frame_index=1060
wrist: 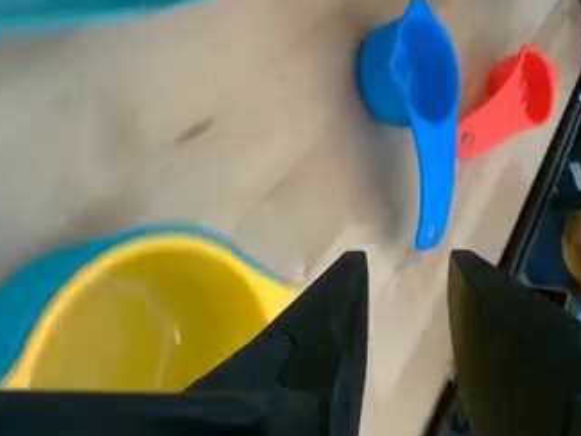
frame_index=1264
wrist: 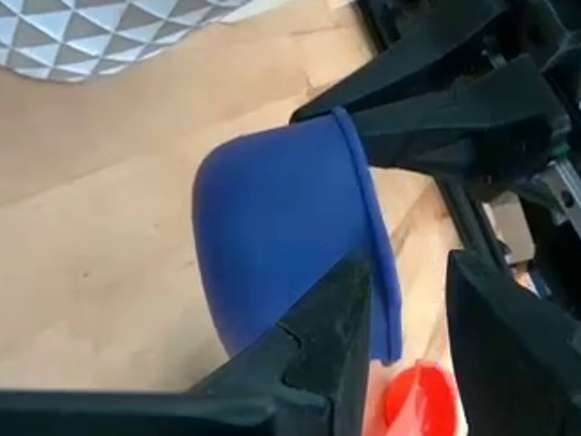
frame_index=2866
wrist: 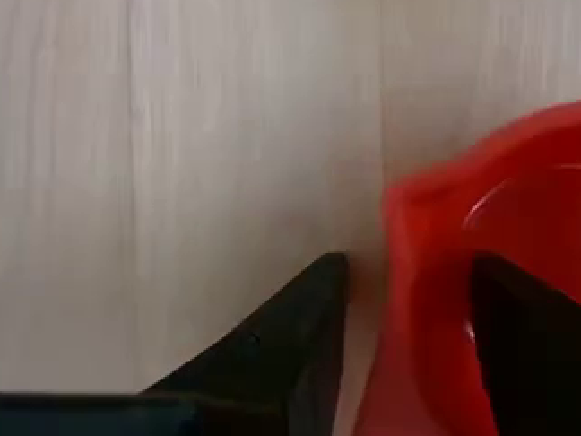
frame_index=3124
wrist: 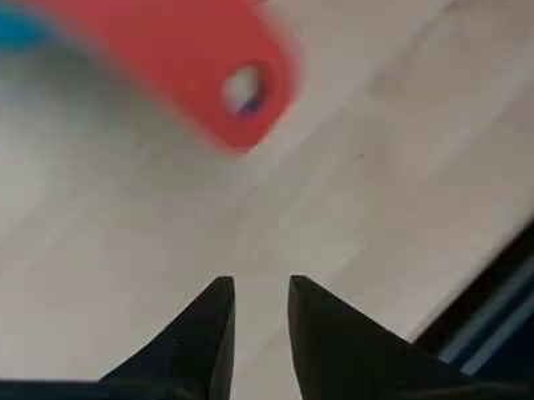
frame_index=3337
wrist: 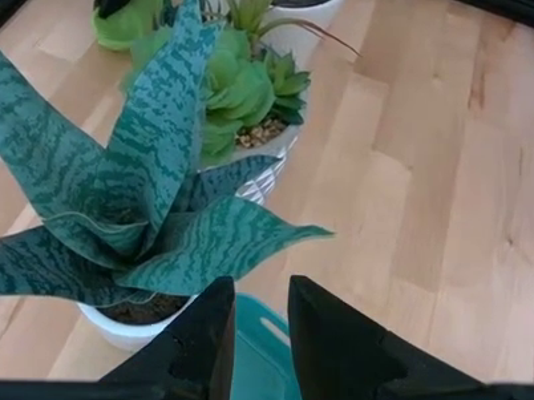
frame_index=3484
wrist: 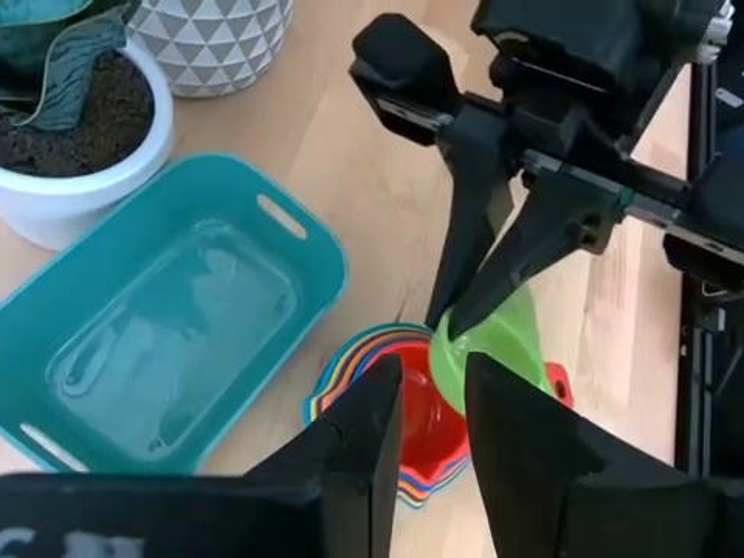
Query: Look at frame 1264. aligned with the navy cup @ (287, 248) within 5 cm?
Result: yes
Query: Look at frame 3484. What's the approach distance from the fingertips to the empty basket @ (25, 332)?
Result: 10.5 cm
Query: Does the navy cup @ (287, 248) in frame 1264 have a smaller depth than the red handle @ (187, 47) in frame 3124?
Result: no
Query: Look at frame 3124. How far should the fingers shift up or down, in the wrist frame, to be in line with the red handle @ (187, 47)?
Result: 5.9 cm up
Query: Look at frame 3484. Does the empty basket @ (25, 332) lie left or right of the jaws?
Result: left
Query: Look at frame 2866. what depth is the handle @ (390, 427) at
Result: 10.9 cm
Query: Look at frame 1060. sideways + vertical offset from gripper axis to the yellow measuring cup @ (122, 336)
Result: 9.0 cm left, then 6.7 cm down
